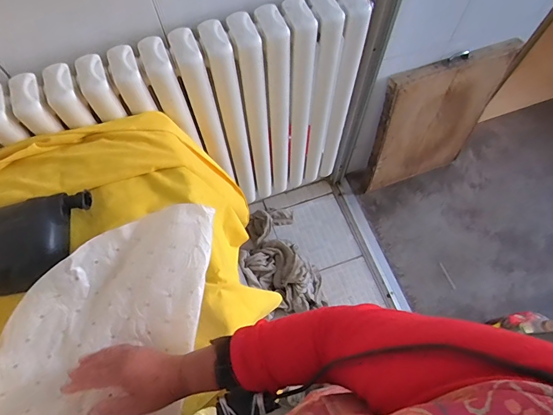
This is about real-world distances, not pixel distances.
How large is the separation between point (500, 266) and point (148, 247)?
4.809 ft

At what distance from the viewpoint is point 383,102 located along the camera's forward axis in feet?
3.871

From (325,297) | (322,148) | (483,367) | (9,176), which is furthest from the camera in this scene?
(325,297)

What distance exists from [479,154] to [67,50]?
167.0cm

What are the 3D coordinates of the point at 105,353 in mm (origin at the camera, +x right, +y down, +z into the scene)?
(-224, 191, 466)

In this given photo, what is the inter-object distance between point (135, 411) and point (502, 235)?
159.6 centimetres

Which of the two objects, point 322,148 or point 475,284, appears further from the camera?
point 475,284

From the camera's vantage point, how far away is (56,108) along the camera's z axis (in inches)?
25.35

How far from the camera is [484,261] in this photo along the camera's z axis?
147.7 centimetres

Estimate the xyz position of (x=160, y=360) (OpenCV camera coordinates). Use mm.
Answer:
(-140, 185, 430)

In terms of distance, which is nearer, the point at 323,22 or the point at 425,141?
the point at 323,22

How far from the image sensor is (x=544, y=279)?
1.448m

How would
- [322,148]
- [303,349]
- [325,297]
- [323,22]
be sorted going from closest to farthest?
1. [303,349]
2. [323,22]
3. [322,148]
4. [325,297]

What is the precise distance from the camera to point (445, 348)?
260 mm

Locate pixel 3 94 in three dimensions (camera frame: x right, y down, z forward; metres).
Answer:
(-0.488, -0.202, 0.637)

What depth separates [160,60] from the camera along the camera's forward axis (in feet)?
2.162

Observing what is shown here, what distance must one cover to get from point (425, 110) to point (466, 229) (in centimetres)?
61.1

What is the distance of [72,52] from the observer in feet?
2.267

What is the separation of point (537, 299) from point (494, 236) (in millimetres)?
284

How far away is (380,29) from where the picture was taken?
884 millimetres

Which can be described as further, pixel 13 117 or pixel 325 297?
pixel 325 297

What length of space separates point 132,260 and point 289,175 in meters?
0.762

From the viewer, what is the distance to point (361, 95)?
110.3 cm
